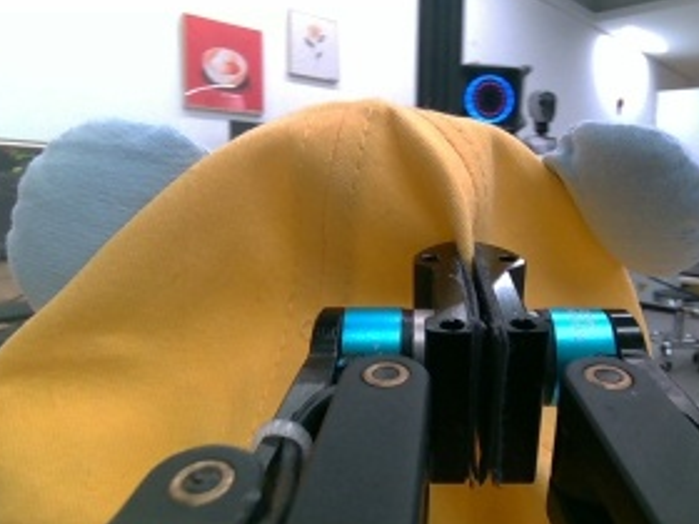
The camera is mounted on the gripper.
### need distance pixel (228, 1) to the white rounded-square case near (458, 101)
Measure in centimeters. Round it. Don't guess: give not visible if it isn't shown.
not visible

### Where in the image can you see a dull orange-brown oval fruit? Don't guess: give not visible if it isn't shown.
not visible

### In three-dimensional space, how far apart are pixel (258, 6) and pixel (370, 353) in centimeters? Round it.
358 cm.

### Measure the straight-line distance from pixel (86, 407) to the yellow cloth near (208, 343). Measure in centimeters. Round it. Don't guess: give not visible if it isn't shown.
3 cm.

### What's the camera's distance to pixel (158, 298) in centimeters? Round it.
13 cm.

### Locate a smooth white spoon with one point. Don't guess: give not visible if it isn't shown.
not visible

